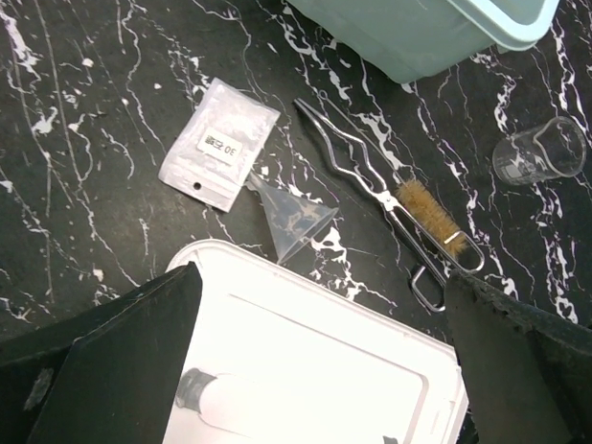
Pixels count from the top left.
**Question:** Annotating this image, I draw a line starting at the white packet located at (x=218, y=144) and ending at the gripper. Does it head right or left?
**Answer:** right

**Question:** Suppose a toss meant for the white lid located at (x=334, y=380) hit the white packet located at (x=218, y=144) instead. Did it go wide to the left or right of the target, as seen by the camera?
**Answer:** left

